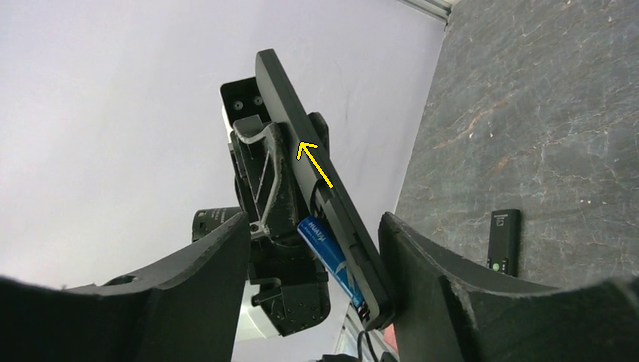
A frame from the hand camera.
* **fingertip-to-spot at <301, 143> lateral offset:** left 0.5 cm
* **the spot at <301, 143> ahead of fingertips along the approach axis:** 1.7 cm
